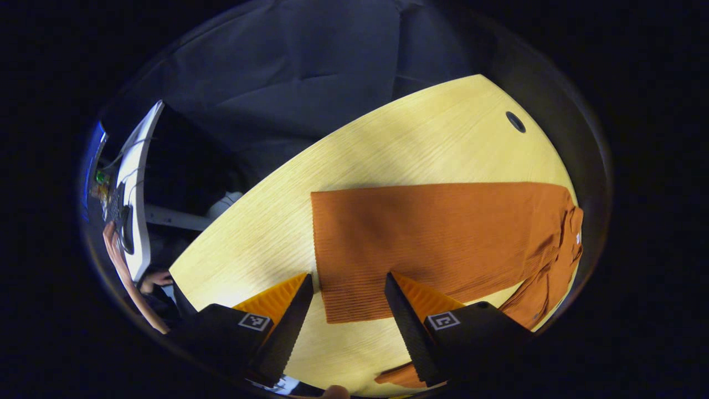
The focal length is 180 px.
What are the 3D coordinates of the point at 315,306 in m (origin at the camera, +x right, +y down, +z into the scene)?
(-0.033, 0.103, 0.128)

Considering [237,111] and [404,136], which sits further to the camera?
[237,111]

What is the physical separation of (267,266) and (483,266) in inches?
8.40

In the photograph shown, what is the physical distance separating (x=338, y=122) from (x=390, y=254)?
582mm

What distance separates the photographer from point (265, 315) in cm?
7.1

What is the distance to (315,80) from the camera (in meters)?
0.377

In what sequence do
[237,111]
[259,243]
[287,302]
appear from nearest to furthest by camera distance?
[287,302] < [259,243] < [237,111]

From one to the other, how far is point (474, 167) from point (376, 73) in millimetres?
424

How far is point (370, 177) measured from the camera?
0.512ft

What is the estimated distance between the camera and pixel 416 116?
18.3 centimetres

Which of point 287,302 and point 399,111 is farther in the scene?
point 399,111

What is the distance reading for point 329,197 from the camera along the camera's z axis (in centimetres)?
14.7

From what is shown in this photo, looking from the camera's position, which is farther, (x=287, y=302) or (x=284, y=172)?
(x=284, y=172)

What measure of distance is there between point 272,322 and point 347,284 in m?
0.078

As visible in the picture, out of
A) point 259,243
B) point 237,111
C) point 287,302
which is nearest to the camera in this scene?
point 287,302

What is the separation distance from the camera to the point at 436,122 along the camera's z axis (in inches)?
7.21

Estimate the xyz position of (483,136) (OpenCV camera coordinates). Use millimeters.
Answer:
(186, -109, 186)

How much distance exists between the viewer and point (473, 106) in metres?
0.202

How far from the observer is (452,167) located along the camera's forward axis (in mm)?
167

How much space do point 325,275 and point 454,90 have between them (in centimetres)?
36.0

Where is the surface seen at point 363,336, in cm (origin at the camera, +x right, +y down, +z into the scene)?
(0.9, 14.4, 12.2)

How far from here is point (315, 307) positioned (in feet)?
0.419

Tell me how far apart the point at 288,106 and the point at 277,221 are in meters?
0.504
